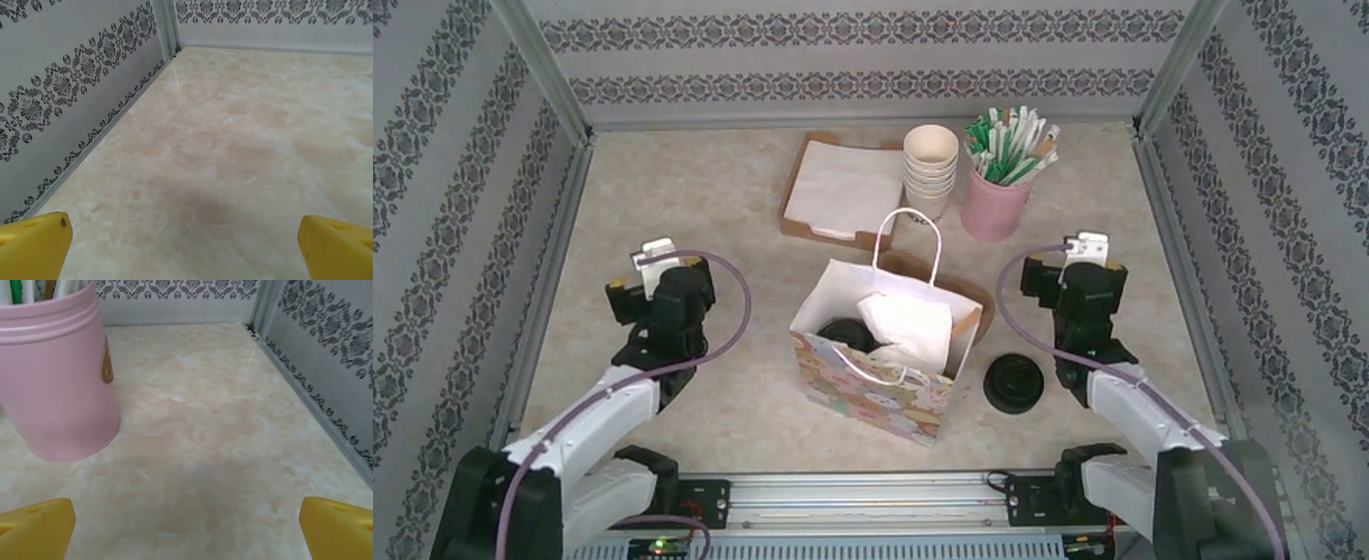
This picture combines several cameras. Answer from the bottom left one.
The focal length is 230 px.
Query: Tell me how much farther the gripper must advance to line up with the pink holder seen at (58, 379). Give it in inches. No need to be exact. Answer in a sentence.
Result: Counting only the direction the gripper points, the pink holder seen at (58, 379) is ahead of the jaw tips by 4 inches.
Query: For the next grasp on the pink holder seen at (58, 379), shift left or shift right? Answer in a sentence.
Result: To grasp the pink holder seen at (58, 379), the jaws have to slide left.
